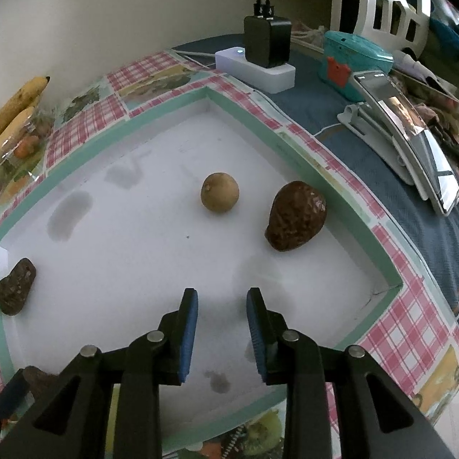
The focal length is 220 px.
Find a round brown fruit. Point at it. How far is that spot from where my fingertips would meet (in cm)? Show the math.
Where the fingertips would meet: pixel (221, 298), depth: about 12.9 cm
Round brown fruit: pixel (220, 192), depth: about 13.7 cm
Forward = object depth - fingertip depth = 13.7 - 12.9 = 0.8 cm
Right of the fingertips: about -0.1 cm
Down from the fingertips: about -6.5 cm
Distance = sqrt(forward^2 + right^2 + down^2) = sqrt(0.8^2 + (-0.1)^2 + (-6.5)^2) = 6.5 cm
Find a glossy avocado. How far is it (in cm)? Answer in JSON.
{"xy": [295, 215], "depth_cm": 12.0}
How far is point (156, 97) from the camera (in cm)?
22.2
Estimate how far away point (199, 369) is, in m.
0.116
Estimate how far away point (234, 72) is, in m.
0.236
